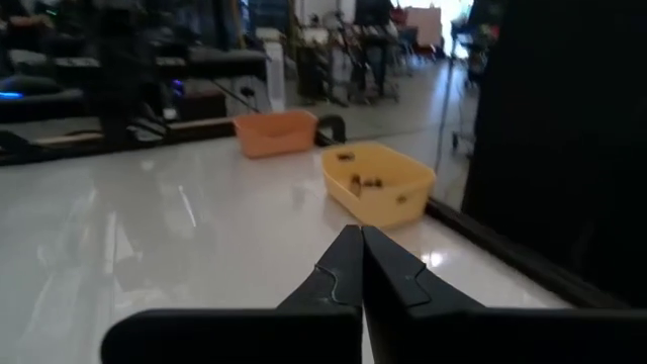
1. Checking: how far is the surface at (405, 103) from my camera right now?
The depth is 463 cm.
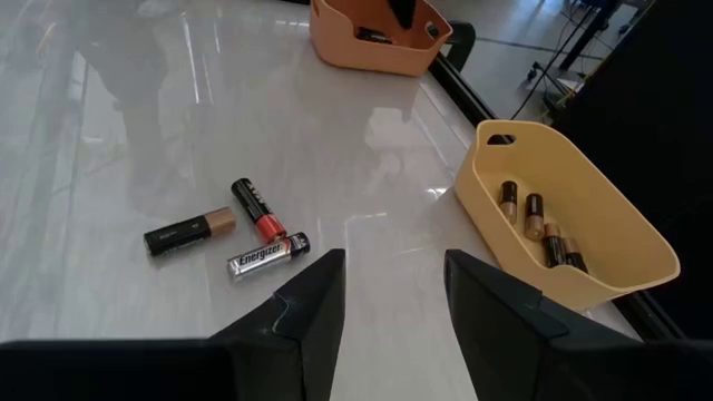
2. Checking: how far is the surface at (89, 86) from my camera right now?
The depth is 27 cm.
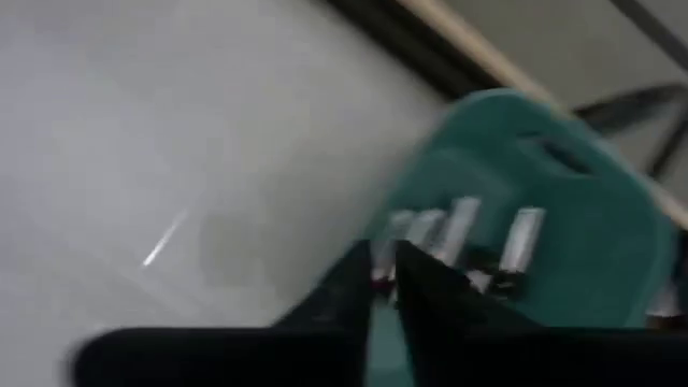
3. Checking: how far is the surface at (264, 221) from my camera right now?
The depth is 17 cm.
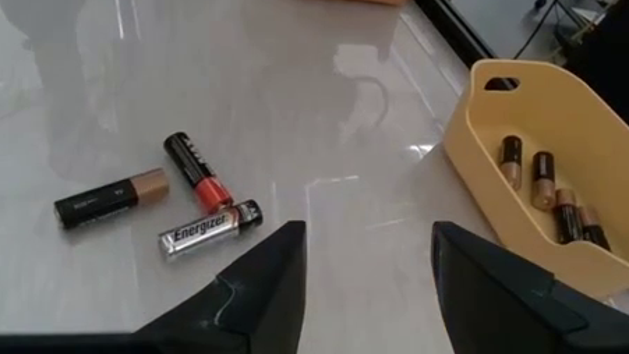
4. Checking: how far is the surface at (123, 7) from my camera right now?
The depth is 31 cm.
